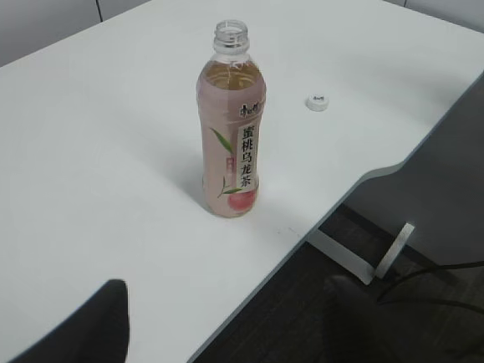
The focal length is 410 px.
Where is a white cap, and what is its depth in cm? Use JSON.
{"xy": [318, 102], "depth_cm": 51.5}
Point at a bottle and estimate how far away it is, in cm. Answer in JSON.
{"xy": [230, 87], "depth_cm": 30.0}
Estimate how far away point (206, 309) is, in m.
0.348
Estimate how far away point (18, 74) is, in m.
0.595
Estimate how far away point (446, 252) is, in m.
0.995
